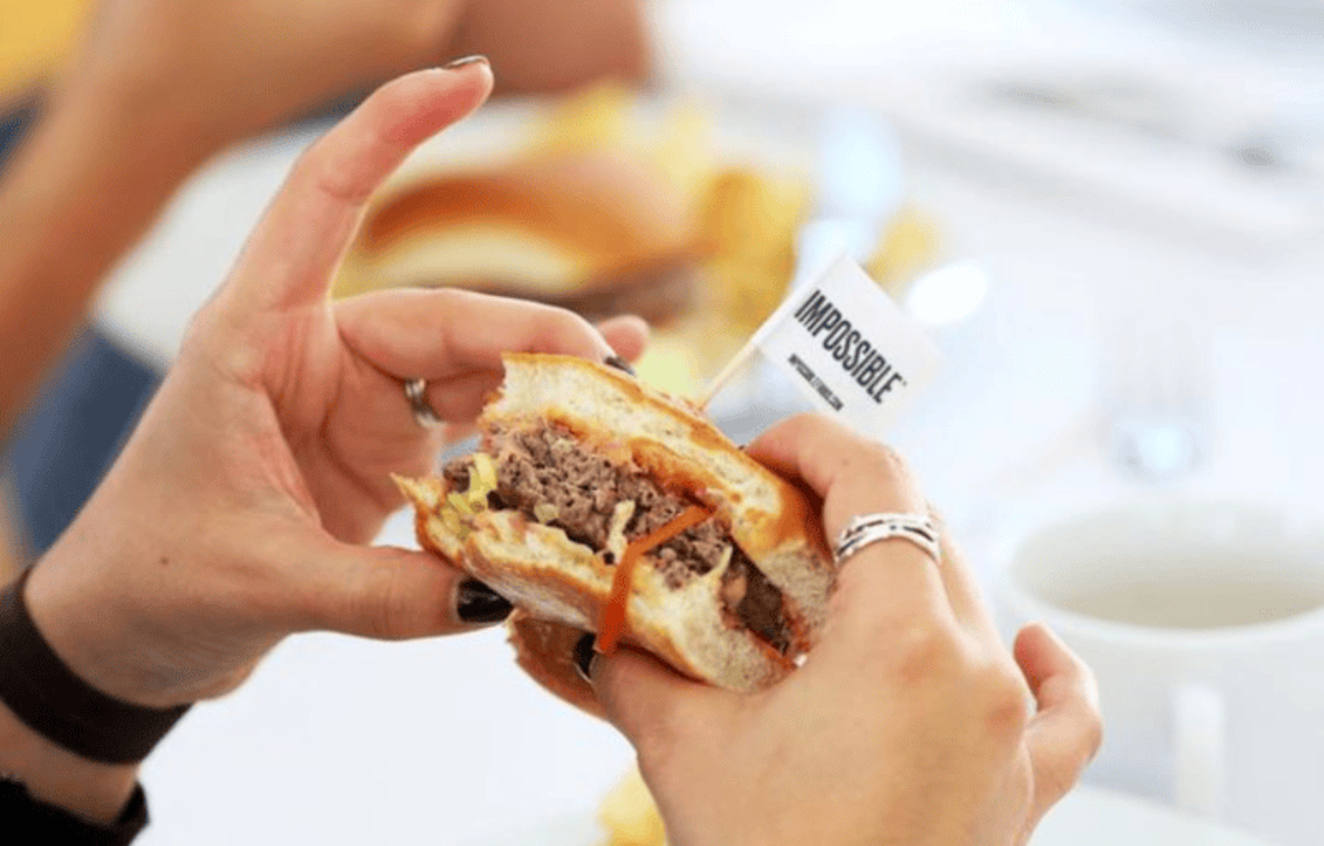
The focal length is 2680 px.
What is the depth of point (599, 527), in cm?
53.2
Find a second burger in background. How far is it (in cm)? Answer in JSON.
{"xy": [543, 237], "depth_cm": 93.0}
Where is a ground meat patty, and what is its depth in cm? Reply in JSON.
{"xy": [654, 507], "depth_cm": 53.3}
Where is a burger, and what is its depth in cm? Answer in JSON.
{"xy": [626, 530], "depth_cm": 52.9}
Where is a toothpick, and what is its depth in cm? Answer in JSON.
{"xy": [745, 351], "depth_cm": 54.9}
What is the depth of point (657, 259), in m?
0.920
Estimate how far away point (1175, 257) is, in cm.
95.4
